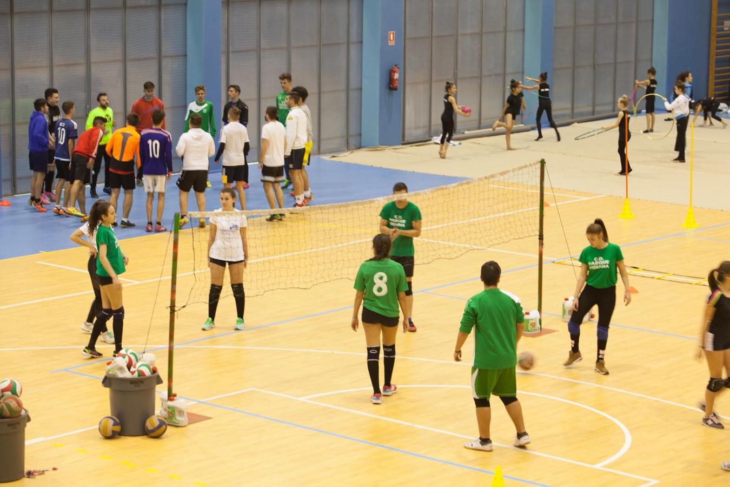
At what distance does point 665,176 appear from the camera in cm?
2883

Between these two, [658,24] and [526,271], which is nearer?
[526,271]

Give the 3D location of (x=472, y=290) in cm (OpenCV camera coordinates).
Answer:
(168, 74, 1802)

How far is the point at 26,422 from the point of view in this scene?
1041 centimetres

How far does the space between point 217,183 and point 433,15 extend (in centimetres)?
993

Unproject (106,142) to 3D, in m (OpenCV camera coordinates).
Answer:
(-5.41, -2.12, 24.08)

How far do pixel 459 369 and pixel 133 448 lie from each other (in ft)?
14.7

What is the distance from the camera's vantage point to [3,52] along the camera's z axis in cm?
2459

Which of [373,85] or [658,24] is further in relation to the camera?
[658,24]

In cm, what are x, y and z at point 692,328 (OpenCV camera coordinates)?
(453, 118, 1589)

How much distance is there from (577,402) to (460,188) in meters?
15.6

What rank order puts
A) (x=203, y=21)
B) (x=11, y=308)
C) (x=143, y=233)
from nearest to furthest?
(x=11, y=308), (x=143, y=233), (x=203, y=21)

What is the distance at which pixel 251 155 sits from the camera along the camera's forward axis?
2988 centimetres

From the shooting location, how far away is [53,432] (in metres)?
11.7

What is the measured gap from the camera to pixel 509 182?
27.7 meters

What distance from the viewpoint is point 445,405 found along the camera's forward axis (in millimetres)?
12758

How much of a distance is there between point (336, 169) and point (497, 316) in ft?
61.7

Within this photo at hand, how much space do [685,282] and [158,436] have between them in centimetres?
1007

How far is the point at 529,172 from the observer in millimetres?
28703

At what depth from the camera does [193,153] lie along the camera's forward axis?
71.4 feet

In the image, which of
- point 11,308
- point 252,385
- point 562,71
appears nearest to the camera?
point 252,385

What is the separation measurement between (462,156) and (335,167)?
379 centimetres

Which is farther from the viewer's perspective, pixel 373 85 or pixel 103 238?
pixel 373 85
